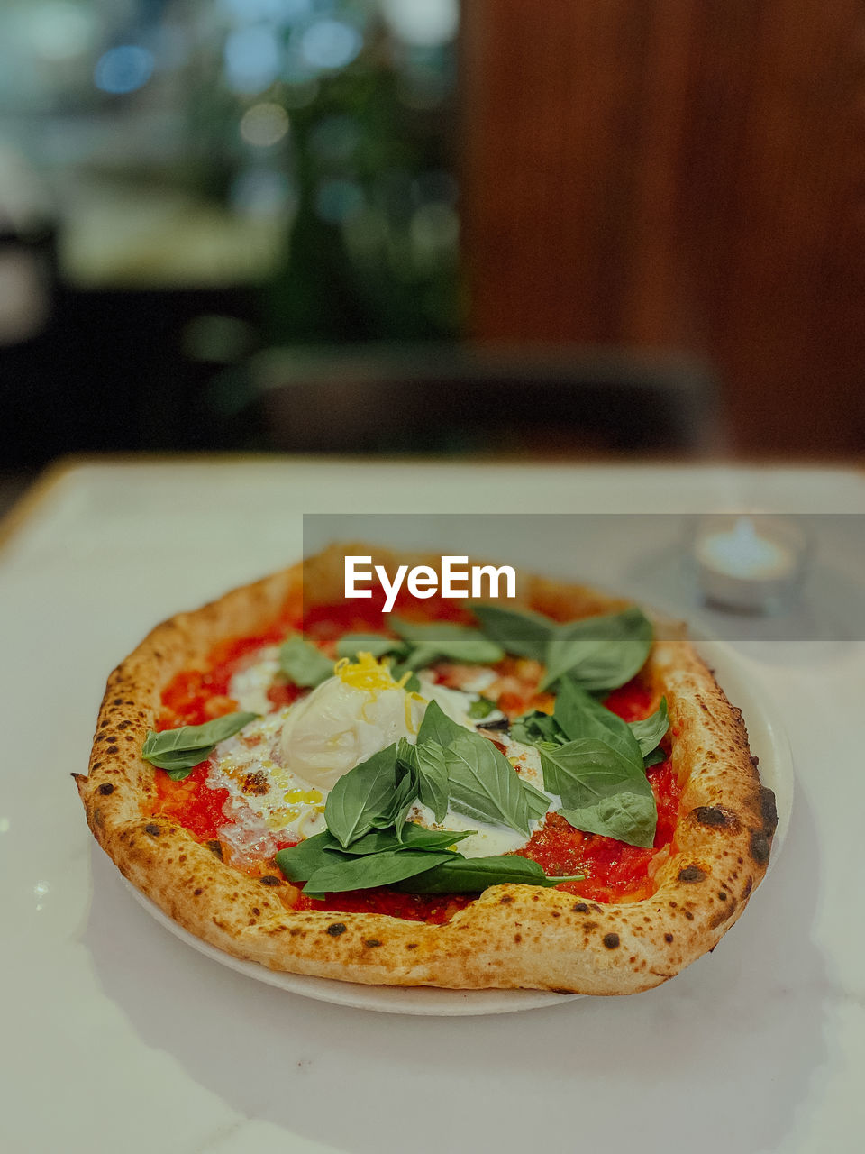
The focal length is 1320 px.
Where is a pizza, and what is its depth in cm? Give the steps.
Location: (432, 787)
Opposite edges: (93, 753), (773, 822)
Apparent size = √((773 - 93)² + (822 - 753)²) = 683 px
Real size ≈ 30.2 cm
Distance from the camera = focal length · real size / apparent size = 1320 · 30.2 / 683 = 58.4 cm
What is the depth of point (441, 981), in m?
0.49
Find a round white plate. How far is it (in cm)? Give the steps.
Location: (514, 1002)
Opposite edges: (292, 993), (786, 738)
Apparent size = √((786 - 292)² + (993 - 738)²) = 556 px
Real size ≈ 21.2 cm
Distance from the camera = focal length · real size / apparent size = 1320 · 21.2 / 556 = 50.3 cm
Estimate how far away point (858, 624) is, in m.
0.79
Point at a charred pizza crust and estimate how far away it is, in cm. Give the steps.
Location: (496, 914)
Opposite edges: (75, 775), (761, 874)
Apparent size = √((761 - 75)² + (874 - 775)²) = 693 px
Real size ≈ 27.5 cm
Distance from the camera = focal length · real size / apparent size = 1320 · 27.5 / 693 = 52.4 cm
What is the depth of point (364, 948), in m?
0.50
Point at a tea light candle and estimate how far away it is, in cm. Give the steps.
Location: (748, 561)
Opposite edges: (695, 555), (802, 567)
Apparent size = √((802 - 695)² + (567 - 555)²) = 108 px
Real size ≈ 6.6 cm
Distance from the camera = focal length · real size / apparent size = 1320 · 6.6 / 108 = 80.7 cm
